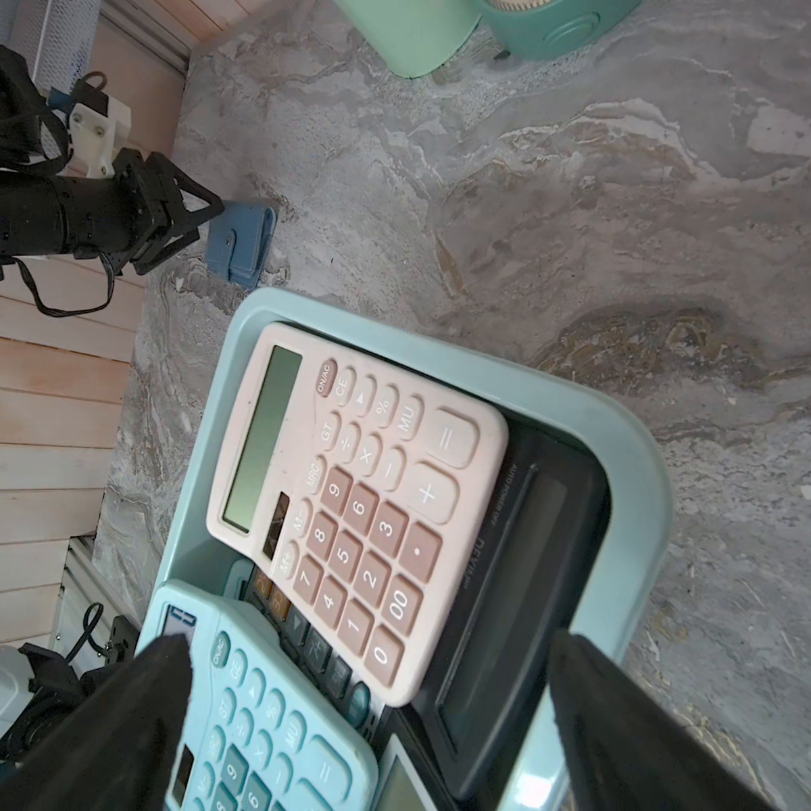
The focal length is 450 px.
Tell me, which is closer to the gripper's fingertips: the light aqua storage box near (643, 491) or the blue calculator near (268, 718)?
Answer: the light aqua storage box
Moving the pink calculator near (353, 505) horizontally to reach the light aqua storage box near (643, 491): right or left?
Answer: right
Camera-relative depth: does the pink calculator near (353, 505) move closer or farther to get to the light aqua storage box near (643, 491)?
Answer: closer
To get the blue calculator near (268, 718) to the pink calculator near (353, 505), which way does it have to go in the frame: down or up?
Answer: up
